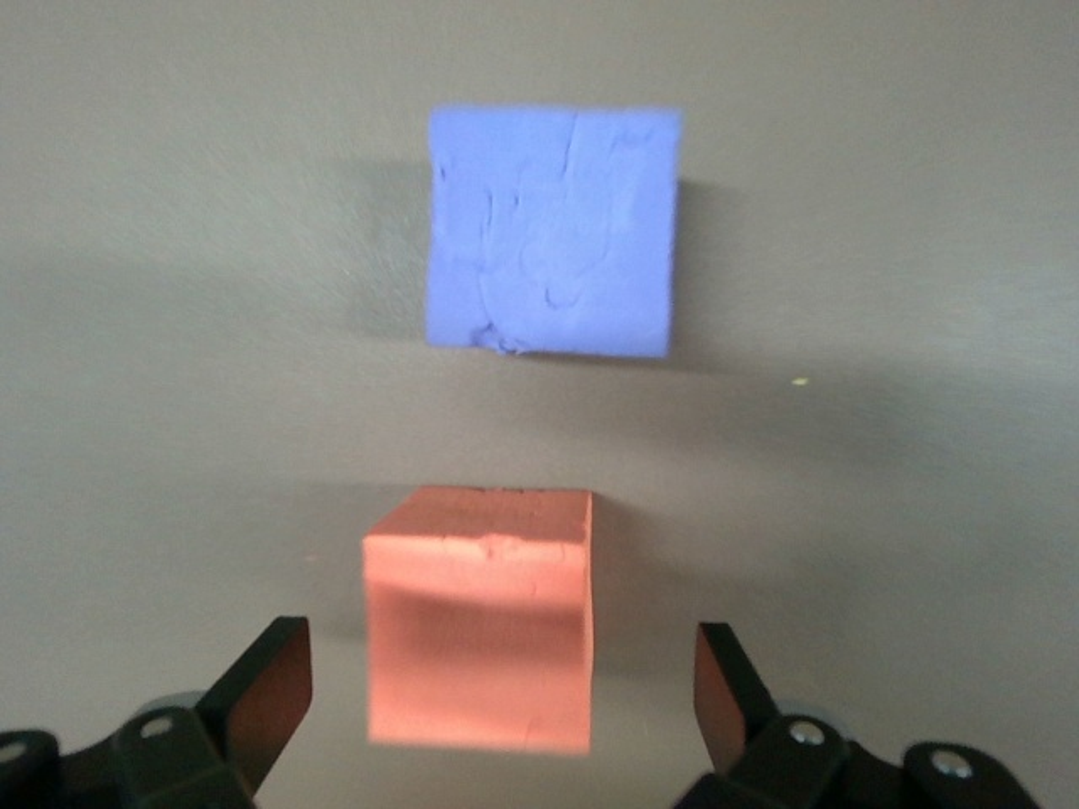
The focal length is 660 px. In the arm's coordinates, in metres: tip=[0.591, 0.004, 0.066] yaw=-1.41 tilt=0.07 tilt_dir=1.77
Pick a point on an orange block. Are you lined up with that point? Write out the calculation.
Orange block: at (481, 617)
Going straight down, the gripper lands at: (509, 640)
Gap right in the image: about -0.007 m
Gap up in the image: about 0.006 m
Image right, in the arm's axes = (cos(yaw), sin(yaw)) = (cos(-1.41), sin(-1.41)) = (0.160, -0.987)
Image up, in the arm's axes = (-sin(yaw), cos(yaw)) = (0.987, 0.160)
Move = gap right * image right + gap up * image up = -0.007 * (0.160, -0.987) + 0.006 * (0.987, 0.160) = (0.005, 0.008) m
Goal = tip + move = (0.591, 0.004) + (0.005, 0.008) = (0.596, 0.012) m
Length of the move = sqrt(0.005^2 + 0.008^2) = 0.009 m
Lined up (within 0.02 m)? 0.009 < 0.02, so yes
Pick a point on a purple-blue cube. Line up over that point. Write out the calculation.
Purple-blue cube: at (553, 228)
Going straight down, the gripper lands at: (509, 640)
Gap right in the image: about 0.014 m
Gap up in the image: about 0.107 m
Image right, in the arm's axes = (cos(yaw), sin(yaw)) = (cos(-1.41), sin(-1.41)) = (0.160, -0.987)
Image up, in the arm's axes = (-sin(yaw), cos(yaw)) = (0.987, 0.160)
Move = gap right * image right + gap up * image up = 0.014 * (0.160, -0.987) + 0.107 * (0.987, 0.160) = (0.108, 0.003) m
Goal = tip + move = (0.591, 0.004) + (0.108, 0.003) = (0.699, 0.007) m
Length of the move = sqrt(0.108^2 + 0.003^2) = 0.108 m
Lined up before moving (within 0.02 m)? 0.108 >= 0.02, so no
